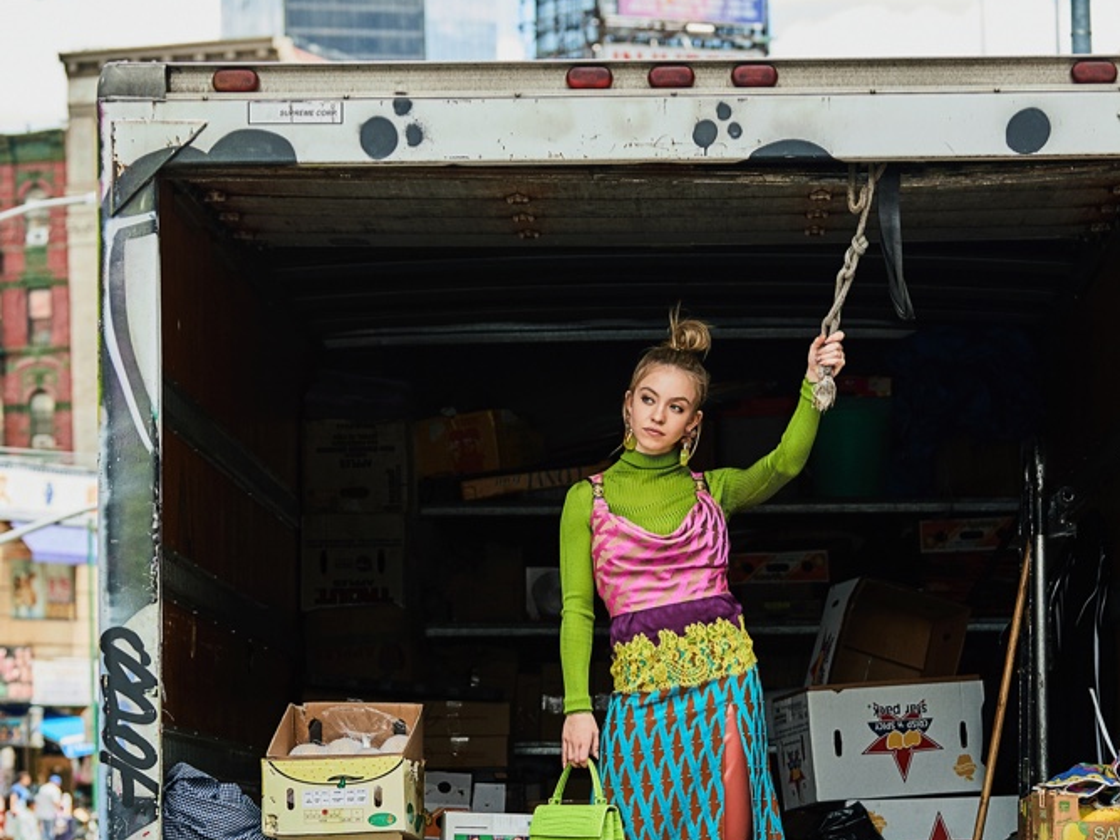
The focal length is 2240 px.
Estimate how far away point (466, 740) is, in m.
7.71
